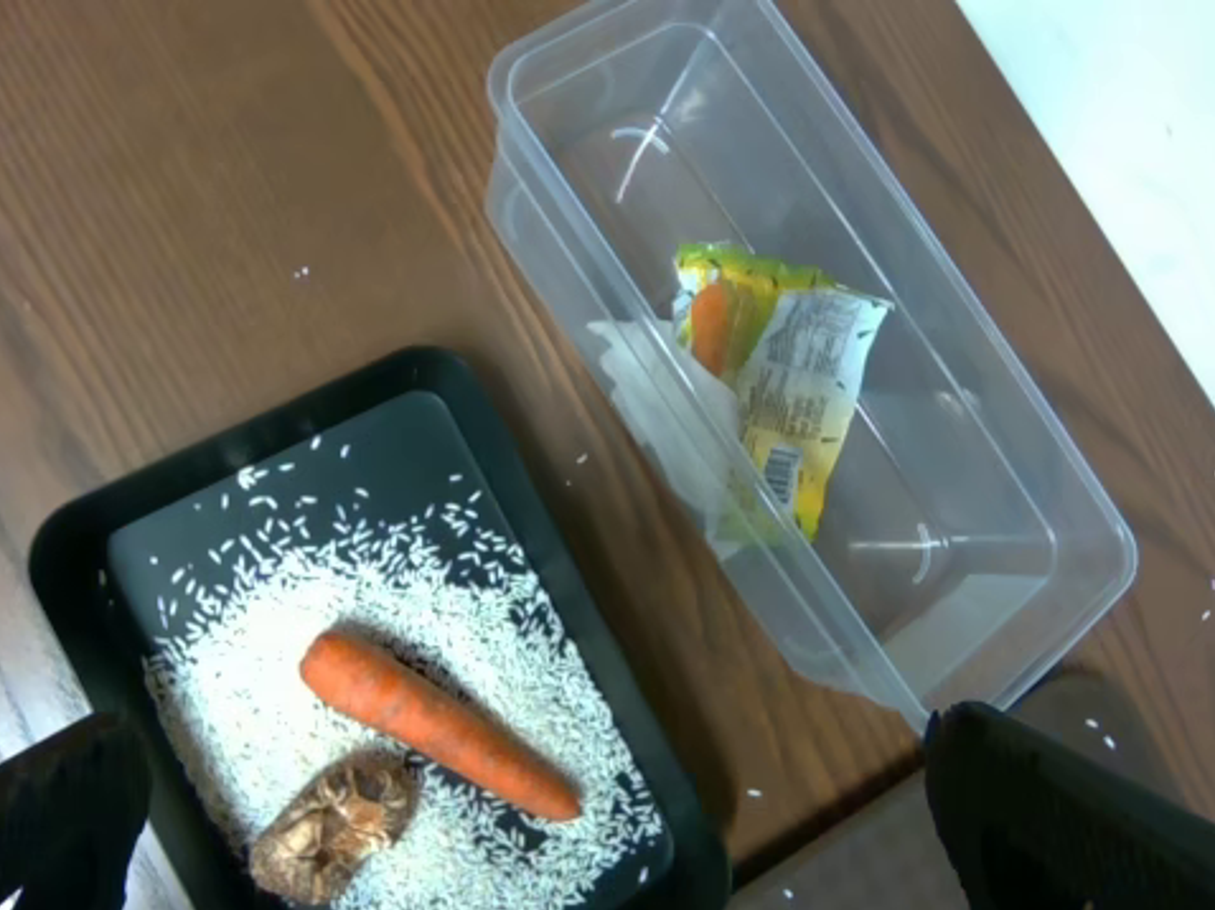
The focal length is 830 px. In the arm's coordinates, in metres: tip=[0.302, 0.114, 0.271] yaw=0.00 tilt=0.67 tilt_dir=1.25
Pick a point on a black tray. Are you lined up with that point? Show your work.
Black tray: pixel (118, 522)
Where the gripper would land if it went straight down: (380, 639)
Offset right in the image ≈ -0.110 m
Offset up in the image ≈ 0.048 m
Image right, in the arm's axes = (cos(yaw), sin(yaw)) = (cos(0.00), sin(0.00)) = (1.000, 0.000)
Image up, in the arm's axes = (-sin(yaw), cos(yaw)) = (0.000, 1.000)
Move = offset right * image right + offset up * image up = -0.110 * (1.000, 0.000) + 0.048 * (0.000, 1.000) = (-0.110, 0.048) m
Goal = tip + move = (0.302, 0.114) + (-0.110, 0.048) = (0.192, 0.162) m
Length of the move = sqrt((-0.110)^2 + 0.048^2) = 0.120 m
Lined up (within 0.02 m)? 0.120 >= 0.02, so no
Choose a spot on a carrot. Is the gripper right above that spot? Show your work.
Carrot: pixel (357, 674)
Where the gripper would land if it went straight down: (380, 639)
Offset right in the image ≈ -0.010 m
Offset up in the image ≈ -0.012 m
Image right, in the arm's axes = (cos(yaw), sin(yaw)) = (cos(0.00), sin(0.00)) = (1.000, 0.000)
Image up, in the arm's axes = (-sin(yaw), cos(yaw)) = (0.000, 1.000)
Move = offset right * image right + offset up * image up = -0.010 * (1.000, 0.000) + (-0.012) * (0.000, 1.000) = (-0.010, -0.012) m
Goal = tip + move = (0.302, 0.114) + (-0.010, -0.012) = (0.292, 0.102) m
Length of the move = sqrt((-0.010)^2 + (-0.012)^2) = 0.016 m
Lined up (within 0.02 m)? 0.016 < 0.02, so yes
